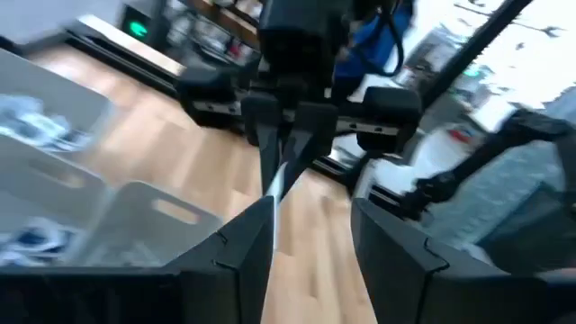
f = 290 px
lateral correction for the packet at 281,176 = left
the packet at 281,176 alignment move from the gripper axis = left 1.6 cm, down 2.0 cm
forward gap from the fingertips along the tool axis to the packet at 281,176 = 8.6 cm
